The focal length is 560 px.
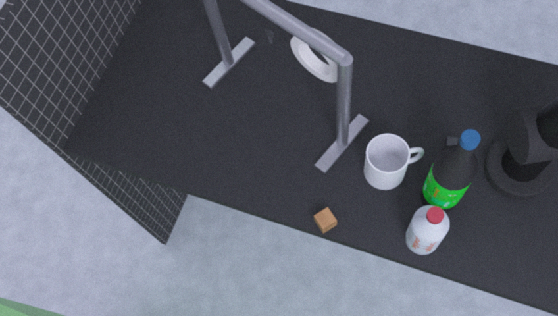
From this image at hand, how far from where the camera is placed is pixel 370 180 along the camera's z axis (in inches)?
46.51

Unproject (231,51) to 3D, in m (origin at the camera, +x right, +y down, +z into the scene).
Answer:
(-0.114, -0.259, 1.350)

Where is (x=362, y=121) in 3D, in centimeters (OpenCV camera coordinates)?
(18.7, -8.2, 124.6)

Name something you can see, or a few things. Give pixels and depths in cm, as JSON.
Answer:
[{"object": "bottle", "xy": [451, 173], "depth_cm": 97.8}, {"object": "cube", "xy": [325, 220], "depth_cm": 114.3}, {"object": "mug", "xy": [388, 160], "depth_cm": 121.3}]

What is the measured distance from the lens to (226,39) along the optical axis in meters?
1.246

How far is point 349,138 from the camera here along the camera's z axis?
4.044 ft

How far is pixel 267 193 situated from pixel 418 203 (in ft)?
1.058

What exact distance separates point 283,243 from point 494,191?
103.6 cm

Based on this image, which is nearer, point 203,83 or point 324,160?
point 324,160

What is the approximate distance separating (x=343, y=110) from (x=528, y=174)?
389mm

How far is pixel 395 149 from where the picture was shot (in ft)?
3.894

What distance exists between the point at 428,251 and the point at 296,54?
18.28 inches

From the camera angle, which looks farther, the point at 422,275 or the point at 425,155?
the point at 422,275

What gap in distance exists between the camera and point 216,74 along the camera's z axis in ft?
4.359

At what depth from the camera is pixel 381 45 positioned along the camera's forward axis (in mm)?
1331

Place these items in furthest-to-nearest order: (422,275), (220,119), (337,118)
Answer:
(422,275)
(220,119)
(337,118)

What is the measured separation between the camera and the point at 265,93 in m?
1.310

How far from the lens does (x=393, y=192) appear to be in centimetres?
118.8
